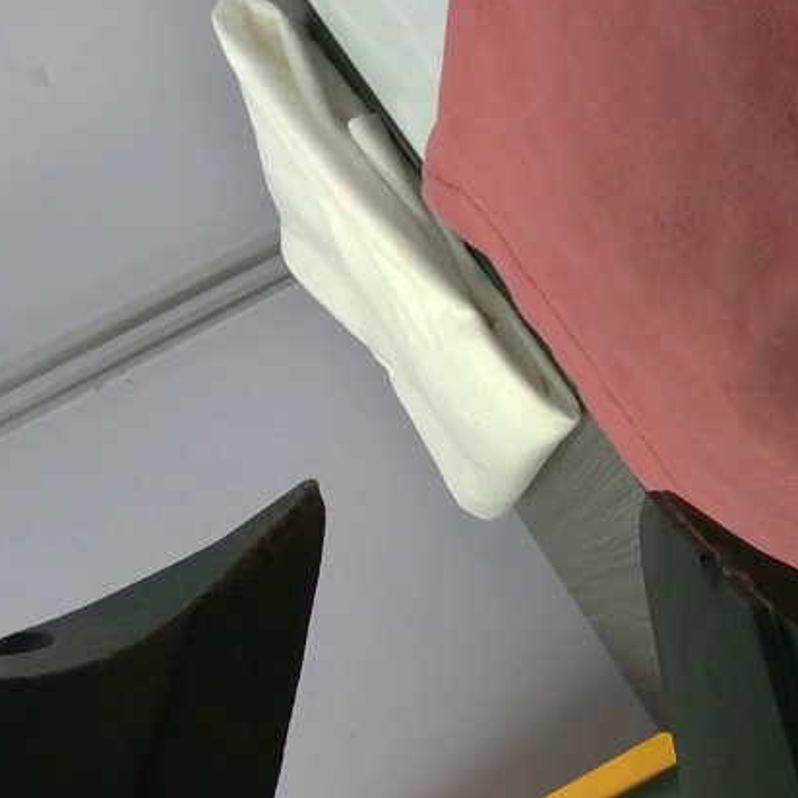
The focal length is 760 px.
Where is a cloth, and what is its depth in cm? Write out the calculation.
Position in the image: (491, 405)
Edge pixels: (215, 26), (534, 475)
Apparent span = √((534 - 215)² + (475 - 26)²) = 551 px
Real span ≈ 22.3 cm
Distance = focal length × real span / apparent span = 760 × 22.3 / 551 = 30.8 cm
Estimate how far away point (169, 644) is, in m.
0.076
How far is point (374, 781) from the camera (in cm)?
46.8
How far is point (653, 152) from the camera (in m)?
0.147
